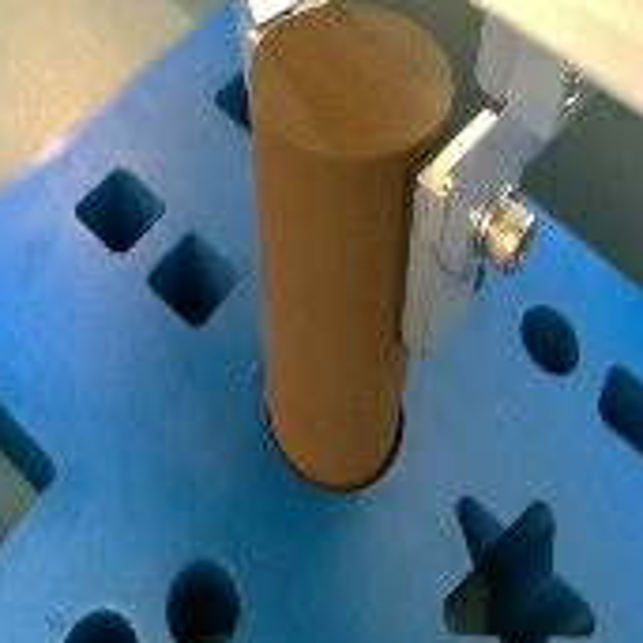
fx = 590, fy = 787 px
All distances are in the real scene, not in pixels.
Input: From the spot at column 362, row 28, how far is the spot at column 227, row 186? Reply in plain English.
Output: Straight line: 10.0 cm.
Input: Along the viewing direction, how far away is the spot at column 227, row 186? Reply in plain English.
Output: Depth: 21.4 cm.
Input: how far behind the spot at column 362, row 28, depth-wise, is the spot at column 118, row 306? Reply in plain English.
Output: The spot at column 118, row 306 is farther by 6.1 cm.
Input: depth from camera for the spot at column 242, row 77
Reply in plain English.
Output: Looks like 24.4 cm.
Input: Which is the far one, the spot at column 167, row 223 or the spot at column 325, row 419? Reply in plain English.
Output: That's the spot at column 167, row 223.
